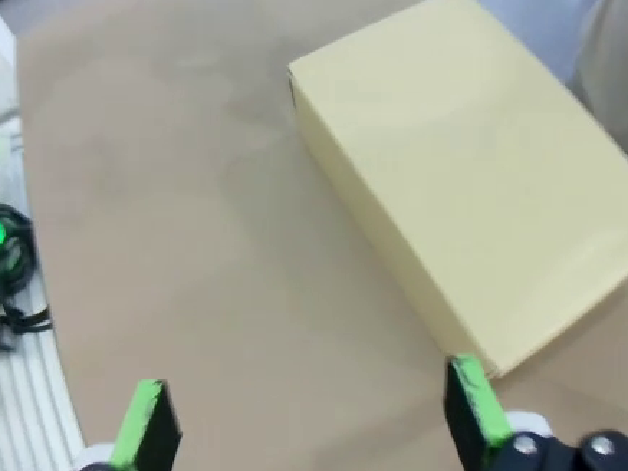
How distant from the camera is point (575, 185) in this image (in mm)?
396

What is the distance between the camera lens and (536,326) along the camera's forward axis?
0.355m

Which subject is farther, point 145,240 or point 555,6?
point 555,6

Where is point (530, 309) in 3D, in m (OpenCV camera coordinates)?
(0.161, 0.056, 0.361)

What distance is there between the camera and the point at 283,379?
0.484 m

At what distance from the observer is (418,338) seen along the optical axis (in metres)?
0.485

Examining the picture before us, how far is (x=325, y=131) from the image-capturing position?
46.2cm

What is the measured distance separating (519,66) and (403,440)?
1.199 feet

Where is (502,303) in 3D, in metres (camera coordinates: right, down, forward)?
(0.139, 0.052, 0.366)

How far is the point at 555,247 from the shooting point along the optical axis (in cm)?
37.8

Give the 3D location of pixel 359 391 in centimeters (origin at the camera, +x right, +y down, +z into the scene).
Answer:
(4.3, 14.6, 47.1)

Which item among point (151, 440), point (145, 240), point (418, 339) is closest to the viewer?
point (151, 440)

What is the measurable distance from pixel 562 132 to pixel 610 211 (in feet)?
0.273

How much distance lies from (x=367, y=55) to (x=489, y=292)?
9.85 inches

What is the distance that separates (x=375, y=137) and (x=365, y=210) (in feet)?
0.231

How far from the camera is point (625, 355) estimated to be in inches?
17.59

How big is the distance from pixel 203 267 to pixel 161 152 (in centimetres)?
16.4

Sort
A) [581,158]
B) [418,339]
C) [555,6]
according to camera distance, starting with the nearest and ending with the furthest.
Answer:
[581,158]
[418,339]
[555,6]

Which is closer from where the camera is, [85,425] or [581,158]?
[581,158]

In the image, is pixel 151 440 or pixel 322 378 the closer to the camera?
pixel 151 440

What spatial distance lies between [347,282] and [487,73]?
0.244m

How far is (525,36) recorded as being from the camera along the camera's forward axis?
5.743 feet

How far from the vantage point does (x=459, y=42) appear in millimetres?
468
